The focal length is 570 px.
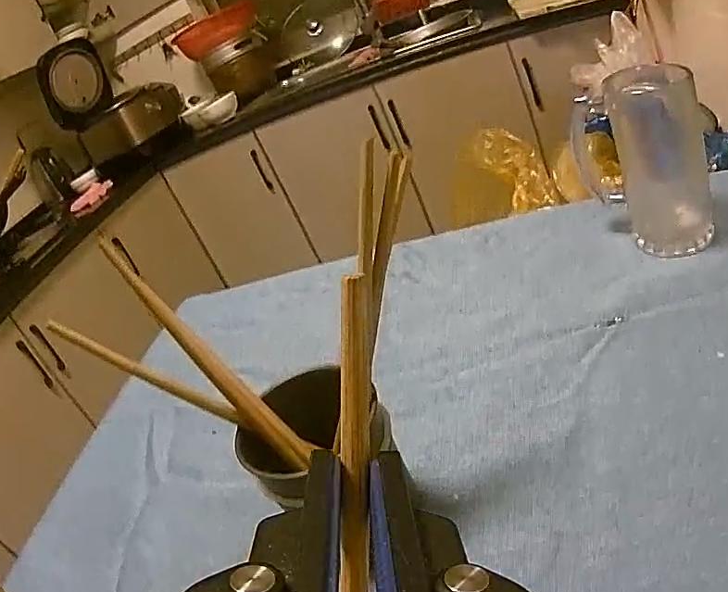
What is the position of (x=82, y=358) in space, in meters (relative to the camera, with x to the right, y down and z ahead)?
(-0.665, 0.145, 1.229)

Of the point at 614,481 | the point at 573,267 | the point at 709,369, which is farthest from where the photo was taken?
the point at 573,267

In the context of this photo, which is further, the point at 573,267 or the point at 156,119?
the point at 156,119

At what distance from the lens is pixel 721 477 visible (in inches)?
10.22

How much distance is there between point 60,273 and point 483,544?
1229 millimetres

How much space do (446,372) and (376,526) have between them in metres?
0.34

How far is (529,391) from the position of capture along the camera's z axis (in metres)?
0.38

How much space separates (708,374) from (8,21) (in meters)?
1.94

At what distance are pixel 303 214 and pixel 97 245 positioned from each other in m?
0.60

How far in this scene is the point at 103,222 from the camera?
54.53 inches

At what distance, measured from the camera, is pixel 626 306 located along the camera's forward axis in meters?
0.41

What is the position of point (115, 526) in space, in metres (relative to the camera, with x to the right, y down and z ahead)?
(-0.206, 0.191, 0.413)

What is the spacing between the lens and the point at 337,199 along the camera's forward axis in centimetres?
161.2

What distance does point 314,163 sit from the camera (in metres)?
1.56

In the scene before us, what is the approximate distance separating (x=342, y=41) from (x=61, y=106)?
0.97 metres

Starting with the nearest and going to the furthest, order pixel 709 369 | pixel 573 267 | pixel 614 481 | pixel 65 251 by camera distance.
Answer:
1. pixel 614 481
2. pixel 709 369
3. pixel 573 267
4. pixel 65 251

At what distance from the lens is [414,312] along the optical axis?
1.685 feet

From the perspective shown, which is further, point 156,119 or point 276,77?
point 276,77

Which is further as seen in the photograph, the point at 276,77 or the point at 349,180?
the point at 276,77

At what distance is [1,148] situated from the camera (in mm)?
1618

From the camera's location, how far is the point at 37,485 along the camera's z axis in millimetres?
1013

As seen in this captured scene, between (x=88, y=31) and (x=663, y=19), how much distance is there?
6.396 ft

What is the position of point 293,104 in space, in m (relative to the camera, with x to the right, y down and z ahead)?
(-0.188, -0.518, 1.468)
